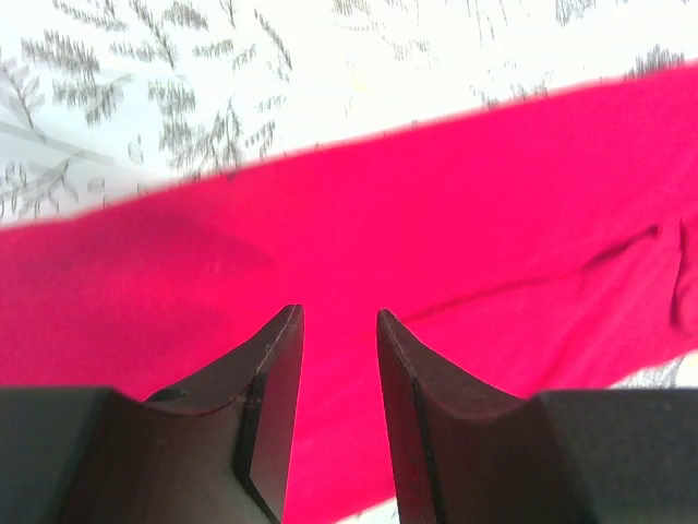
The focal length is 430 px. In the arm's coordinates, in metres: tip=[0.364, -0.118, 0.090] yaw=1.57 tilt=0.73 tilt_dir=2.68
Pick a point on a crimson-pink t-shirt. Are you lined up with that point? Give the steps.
Crimson-pink t-shirt: at (436, 240)
Spot straight below the gripper: (288, 273)
Error right in the picture ≈ 0.082 m
Error up in the picture ≈ 0.011 m
Picture right, in the arm's axes = (cos(yaw), sin(yaw)) = (cos(1.57), sin(1.57)) = (0.001, 1.000)
Picture up, in the arm's axes = (-sin(yaw), cos(yaw)) = (-1.000, 0.001)
Move = error right * picture right + error up * picture up = 0.082 * (0.001, 1.000) + 0.011 * (-1.000, 0.001) = (-0.011, 0.082) m
New position = tip + move = (0.364, -0.118) + (-0.011, 0.082) = (0.353, -0.036) m
Length of the move = sqrt((-0.011)^2 + 0.082^2) = 0.083 m
Lined up (within 0.02 m)? 0.083 >= 0.02, so no
